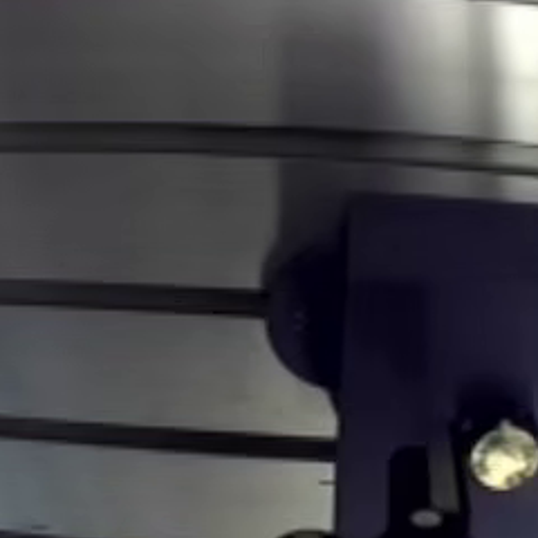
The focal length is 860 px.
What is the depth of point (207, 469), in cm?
28.2
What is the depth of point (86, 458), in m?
0.279
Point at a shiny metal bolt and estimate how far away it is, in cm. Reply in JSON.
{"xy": [507, 449], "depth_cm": 18.7}
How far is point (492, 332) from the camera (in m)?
0.186
